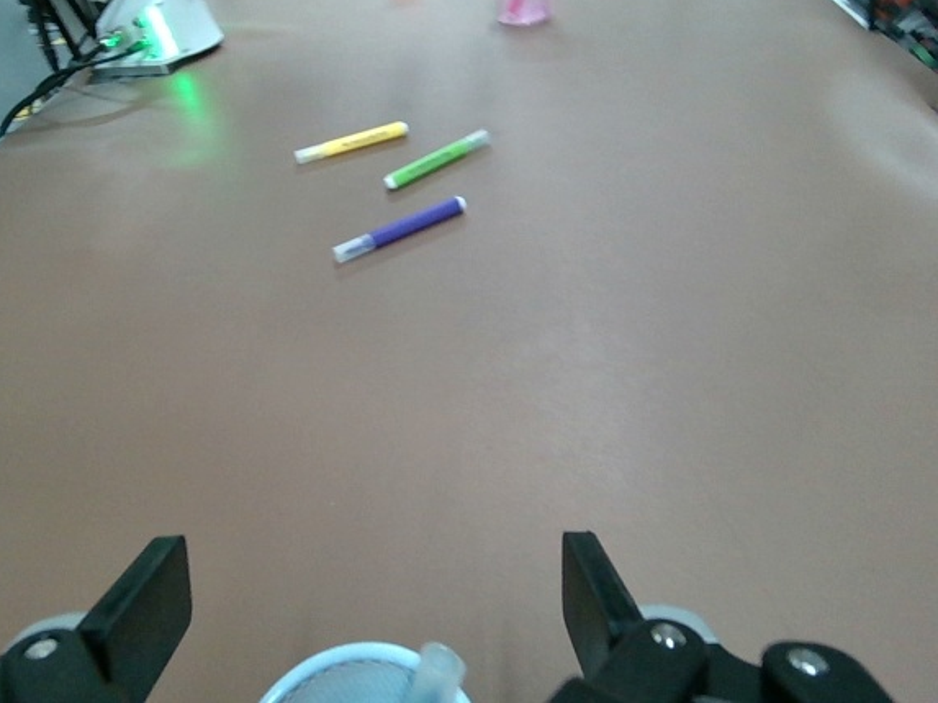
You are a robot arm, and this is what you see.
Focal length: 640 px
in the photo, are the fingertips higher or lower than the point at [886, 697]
In the photo, the fingertips appear higher than the point at [886, 697].
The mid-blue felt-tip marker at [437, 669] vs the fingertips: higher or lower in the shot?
In the shot, the mid-blue felt-tip marker at [437, 669] appears lower than the fingertips.
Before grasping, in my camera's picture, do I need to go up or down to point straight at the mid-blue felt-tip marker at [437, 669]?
Direction: down.
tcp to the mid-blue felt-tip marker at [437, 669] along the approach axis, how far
Around 0.044 m to go.
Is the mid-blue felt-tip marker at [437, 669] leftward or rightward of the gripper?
Hmm, right.
